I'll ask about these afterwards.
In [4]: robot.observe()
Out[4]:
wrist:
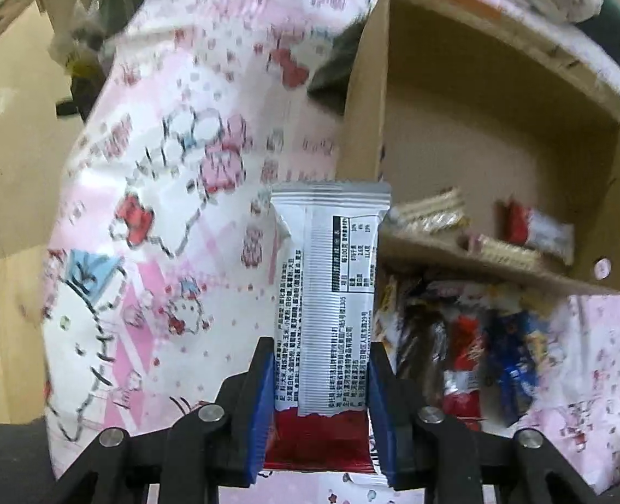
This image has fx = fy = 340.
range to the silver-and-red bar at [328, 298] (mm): 110
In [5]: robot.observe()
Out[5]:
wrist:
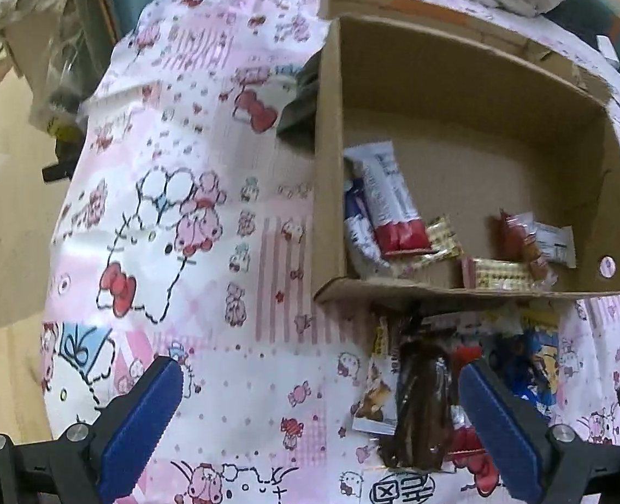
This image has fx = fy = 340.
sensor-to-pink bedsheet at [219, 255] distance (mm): 245
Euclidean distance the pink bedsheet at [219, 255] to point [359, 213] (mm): 108
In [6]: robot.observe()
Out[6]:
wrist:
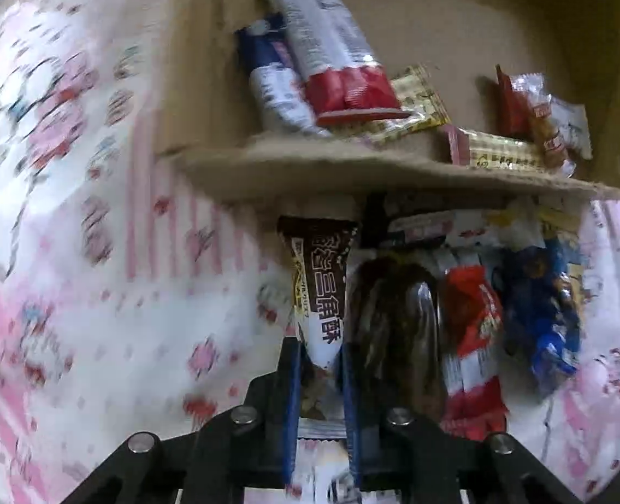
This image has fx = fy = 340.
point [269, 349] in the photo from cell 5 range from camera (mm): 218
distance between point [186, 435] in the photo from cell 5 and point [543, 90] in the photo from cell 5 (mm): 393
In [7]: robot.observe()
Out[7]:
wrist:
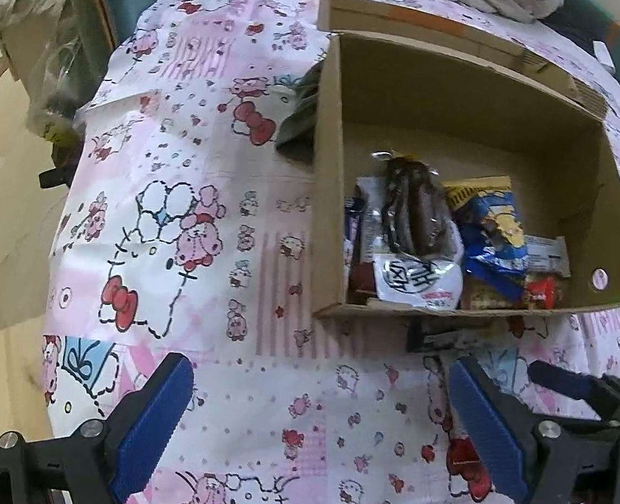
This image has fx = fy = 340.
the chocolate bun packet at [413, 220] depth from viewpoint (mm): 246
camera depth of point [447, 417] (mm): 219
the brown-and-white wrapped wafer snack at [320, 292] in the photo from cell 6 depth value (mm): 116
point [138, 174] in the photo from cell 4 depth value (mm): 246
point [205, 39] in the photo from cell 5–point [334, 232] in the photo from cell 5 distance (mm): 401
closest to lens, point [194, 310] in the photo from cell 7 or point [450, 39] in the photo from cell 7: point [194, 310] in the photo from cell 7
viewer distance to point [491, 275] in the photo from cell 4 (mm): 212
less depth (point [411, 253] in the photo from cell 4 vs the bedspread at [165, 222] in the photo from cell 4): point [411, 253] in the photo from cell 4
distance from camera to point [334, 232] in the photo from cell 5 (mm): 155
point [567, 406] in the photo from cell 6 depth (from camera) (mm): 157
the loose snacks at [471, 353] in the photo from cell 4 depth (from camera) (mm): 212
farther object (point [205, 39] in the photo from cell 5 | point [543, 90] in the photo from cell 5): point [205, 39] in the photo from cell 5
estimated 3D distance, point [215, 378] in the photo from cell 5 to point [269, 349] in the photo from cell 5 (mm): 41
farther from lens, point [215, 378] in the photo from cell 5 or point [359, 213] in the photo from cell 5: point [359, 213] in the photo from cell 5
